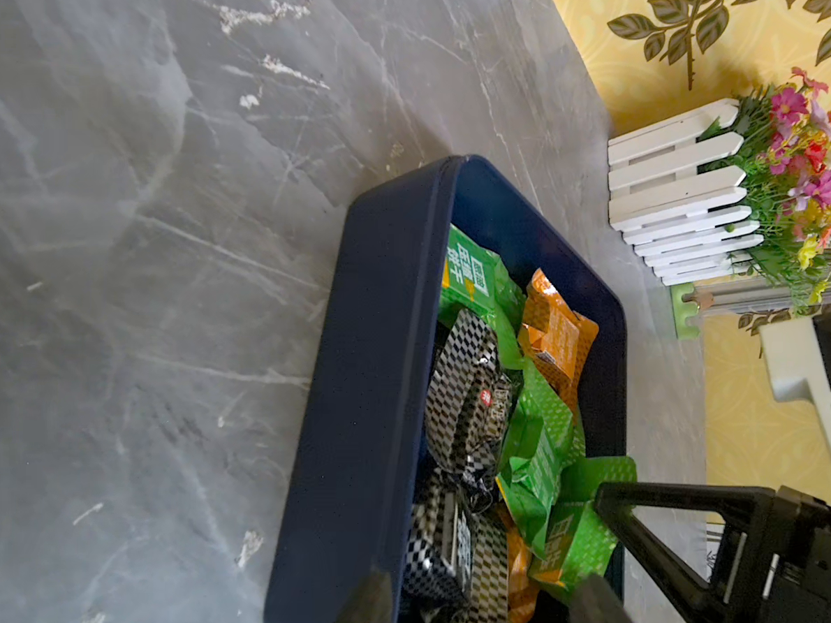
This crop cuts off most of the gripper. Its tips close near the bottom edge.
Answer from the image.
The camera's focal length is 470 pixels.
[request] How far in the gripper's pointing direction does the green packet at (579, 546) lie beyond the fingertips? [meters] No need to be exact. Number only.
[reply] 0.11
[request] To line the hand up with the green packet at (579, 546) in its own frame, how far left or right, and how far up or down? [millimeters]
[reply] 55 right, 113 down
